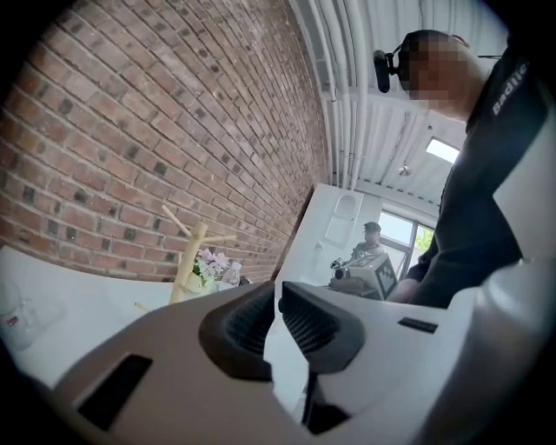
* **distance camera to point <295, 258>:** 54.5 in.
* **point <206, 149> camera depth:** 17.1 in.
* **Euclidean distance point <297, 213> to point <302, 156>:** 24.7 in.
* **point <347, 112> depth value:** 42.0 in.
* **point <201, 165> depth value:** 17.5 in.
